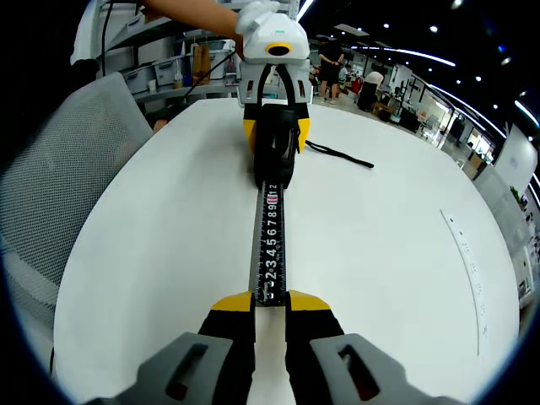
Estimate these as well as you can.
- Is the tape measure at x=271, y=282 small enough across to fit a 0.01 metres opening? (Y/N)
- N.
